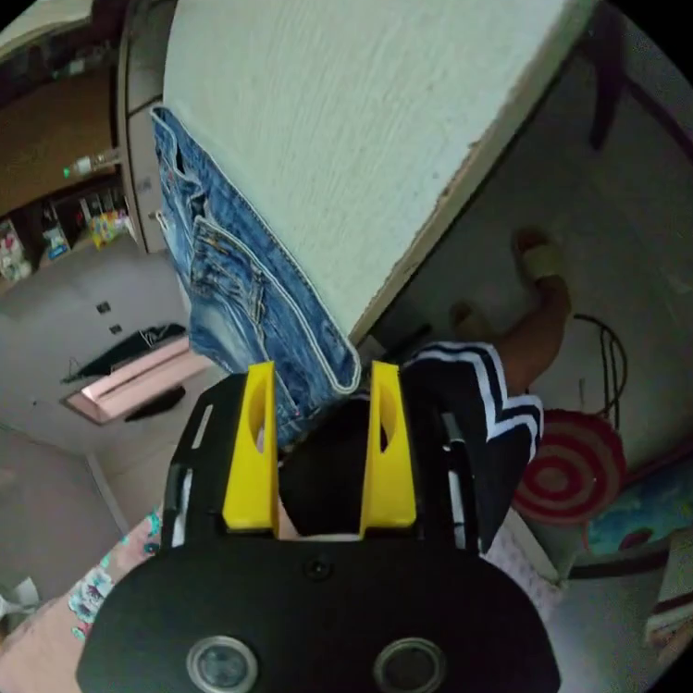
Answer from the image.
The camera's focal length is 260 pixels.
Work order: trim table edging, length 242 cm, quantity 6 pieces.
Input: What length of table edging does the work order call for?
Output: 242 cm
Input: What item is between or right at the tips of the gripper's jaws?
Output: blue denim garment
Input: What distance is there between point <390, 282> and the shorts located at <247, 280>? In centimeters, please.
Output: 13 cm
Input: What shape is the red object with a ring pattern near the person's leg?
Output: round
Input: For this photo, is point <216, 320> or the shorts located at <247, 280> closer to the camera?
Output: the shorts located at <247, 280>
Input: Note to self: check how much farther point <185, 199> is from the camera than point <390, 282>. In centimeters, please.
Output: 9 cm
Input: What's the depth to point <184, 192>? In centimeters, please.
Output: 20 cm
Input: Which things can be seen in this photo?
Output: denim garment, table, gripper, person's leg, sandals, round mat or seat, shelves, bottle
